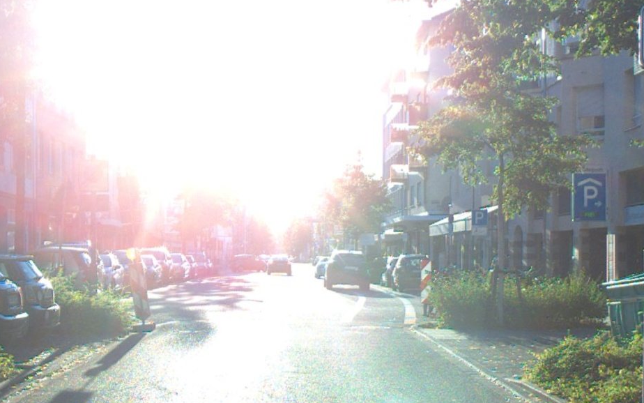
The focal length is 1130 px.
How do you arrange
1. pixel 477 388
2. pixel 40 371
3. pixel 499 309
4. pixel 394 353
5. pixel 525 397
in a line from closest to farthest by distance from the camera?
pixel 525 397
pixel 477 388
pixel 40 371
pixel 394 353
pixel 499 309

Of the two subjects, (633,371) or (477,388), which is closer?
(633,371)

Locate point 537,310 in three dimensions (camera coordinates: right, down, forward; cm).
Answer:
(434, 210, 2272)

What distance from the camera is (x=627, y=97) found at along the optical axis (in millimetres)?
32818

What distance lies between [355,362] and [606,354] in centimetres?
436

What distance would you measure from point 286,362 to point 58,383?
335 centimetres

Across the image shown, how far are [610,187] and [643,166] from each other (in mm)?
2159

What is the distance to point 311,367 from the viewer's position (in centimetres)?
1455

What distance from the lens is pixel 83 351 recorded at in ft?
56.0

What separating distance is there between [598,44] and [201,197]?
212 ft

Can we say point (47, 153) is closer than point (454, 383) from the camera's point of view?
No

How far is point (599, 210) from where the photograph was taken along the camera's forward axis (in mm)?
33773

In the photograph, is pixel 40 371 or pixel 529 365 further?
pixel 529 365

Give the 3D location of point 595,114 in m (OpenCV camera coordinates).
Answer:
(8.58, -2.59, 35.47)

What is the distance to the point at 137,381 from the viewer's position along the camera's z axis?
13.2 meters

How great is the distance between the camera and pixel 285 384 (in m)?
12.7

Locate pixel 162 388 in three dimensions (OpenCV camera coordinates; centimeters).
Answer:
(-179, 199, 1254)

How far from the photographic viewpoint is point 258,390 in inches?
478

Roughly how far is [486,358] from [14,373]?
6.71m

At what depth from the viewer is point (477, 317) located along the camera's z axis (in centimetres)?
2293

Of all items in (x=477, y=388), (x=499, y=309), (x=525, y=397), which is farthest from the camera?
(x=499, y=309)

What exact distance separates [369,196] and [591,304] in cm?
5228

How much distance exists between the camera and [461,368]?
14850 millimetres
